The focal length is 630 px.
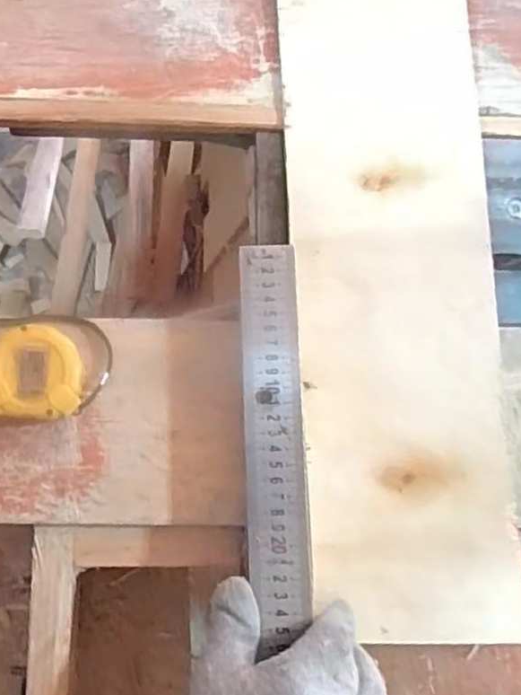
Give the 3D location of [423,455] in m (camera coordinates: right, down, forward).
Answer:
(0.111, 0.075, 0.466)

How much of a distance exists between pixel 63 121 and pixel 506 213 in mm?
352

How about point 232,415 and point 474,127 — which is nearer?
point 232,415

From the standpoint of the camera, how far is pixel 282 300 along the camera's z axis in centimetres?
43.2

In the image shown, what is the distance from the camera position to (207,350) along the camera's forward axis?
18.23 inches

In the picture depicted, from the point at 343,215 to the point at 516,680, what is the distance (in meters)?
0.341

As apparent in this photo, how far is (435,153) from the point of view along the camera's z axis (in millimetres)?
500

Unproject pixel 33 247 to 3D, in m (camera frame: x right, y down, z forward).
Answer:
(-0.464, -0.204, 1.213)

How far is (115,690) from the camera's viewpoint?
0.533 metres

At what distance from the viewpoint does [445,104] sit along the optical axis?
19.98 inches

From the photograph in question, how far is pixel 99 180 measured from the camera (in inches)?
48.87

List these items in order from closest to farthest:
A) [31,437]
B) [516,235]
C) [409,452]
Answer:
1. [31,437]
2. [409,452]
3. [516,235]

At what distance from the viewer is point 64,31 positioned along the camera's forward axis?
0.475 meters

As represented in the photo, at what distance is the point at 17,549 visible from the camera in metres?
0.509

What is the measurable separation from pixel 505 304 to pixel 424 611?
232 millimetres

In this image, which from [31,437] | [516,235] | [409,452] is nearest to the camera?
[31,437]

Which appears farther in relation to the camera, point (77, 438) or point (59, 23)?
point (59, 23)

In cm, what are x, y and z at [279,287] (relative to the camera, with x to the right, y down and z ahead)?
(1.0, -4.1, 43.3)

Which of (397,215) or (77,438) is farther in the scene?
(397,215)

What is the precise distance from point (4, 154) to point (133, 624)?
106.0cm

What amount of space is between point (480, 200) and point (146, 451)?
309 mm

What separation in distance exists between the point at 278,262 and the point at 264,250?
0.50 inches

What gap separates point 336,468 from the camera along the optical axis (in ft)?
1.507
